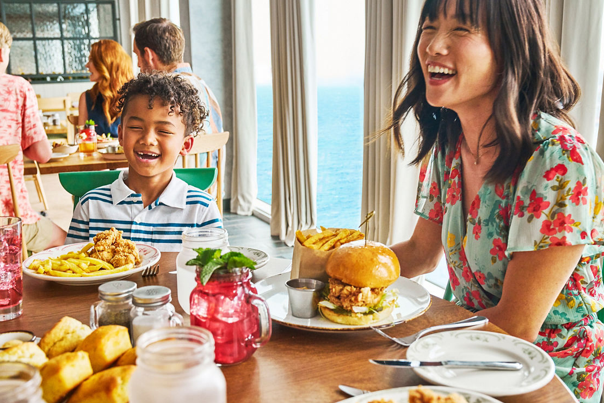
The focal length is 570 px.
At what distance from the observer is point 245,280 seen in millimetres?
798

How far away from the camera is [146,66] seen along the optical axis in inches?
143

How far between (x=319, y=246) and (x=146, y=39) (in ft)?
9.39

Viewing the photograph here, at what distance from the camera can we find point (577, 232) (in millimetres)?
1129

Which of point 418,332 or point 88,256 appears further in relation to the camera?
point 88,256

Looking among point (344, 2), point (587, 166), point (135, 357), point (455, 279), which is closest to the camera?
point (135, 357)

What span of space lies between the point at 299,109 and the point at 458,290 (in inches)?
120

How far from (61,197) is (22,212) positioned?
4.17m

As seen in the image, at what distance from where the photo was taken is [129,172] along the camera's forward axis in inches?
73.6

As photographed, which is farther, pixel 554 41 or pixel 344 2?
pixel 344 2

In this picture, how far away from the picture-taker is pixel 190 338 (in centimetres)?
57

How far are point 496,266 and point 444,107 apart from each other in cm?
45

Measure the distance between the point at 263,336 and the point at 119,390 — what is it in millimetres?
237

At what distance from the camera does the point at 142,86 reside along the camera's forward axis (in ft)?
5.92

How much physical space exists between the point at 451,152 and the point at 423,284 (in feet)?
6.21

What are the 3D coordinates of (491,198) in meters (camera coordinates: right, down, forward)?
(0.43, -0.01, 1.30)

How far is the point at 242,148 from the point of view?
5578 millimetres

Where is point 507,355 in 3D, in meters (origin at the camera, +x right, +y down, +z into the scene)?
(0.30, 0.23, 0.85)

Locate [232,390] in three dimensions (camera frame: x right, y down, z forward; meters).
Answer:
(-0.09, 0.26, 0.77)

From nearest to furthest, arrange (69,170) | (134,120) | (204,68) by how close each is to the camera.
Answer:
1. (134,120)
2. (69,170)
3. (204,68)

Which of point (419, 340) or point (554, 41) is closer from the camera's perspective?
point (419, 340)

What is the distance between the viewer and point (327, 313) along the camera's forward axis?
3.25ft

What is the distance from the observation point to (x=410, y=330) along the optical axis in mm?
985
